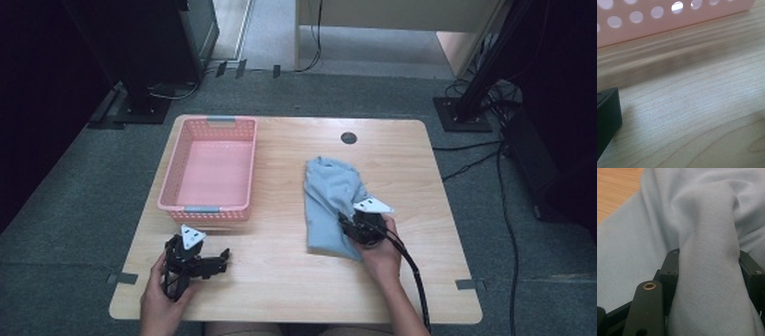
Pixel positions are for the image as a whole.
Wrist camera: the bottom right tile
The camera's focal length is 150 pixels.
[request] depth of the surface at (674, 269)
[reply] approximately 0.079 m
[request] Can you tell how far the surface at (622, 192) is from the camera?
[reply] approximately 0.183 m
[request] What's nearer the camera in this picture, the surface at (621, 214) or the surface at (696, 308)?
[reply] the surface at (696, 308)
